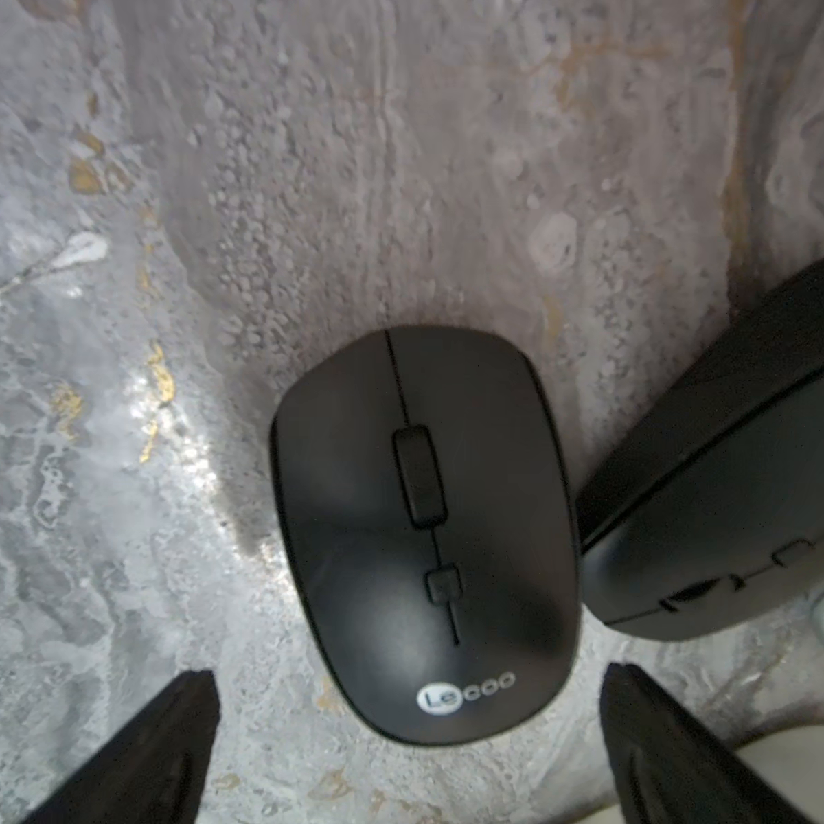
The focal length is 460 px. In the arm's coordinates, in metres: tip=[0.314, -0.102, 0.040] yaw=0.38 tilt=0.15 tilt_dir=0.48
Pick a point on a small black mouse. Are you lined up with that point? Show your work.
Small black mouse: pixel (427, 519)
Going straight down, the gripper lands at: (408, 682)
Error right in the image ≈ 0.003 m
Error up in the image ≈ 0.035 m
Image right, in the arm's axes = (cos(yaw), sin(yaw)) = (cos(0.38), sin(0.38)) = (0.929, 0.371)
Image up, in the arm's axes = (-sin(yaw), cos(yaw)) = (-0.371, 0.929)
Move = error right * image right + error up * image up = 0.003 * (0.929, 0.371) + 0.035 * (-0.371, 0.929) = (-0.010, 0.034) m
Target = tip + move = (0.314, -0.102) + (-0.010, 0.034) = (0.304, -0.068) m
Distance to move = sqrt((-0.010)^2 + 0.034^2) = 0.035 m
Lined up (within 0.02 m)? 0.035 >= 0.02, so no
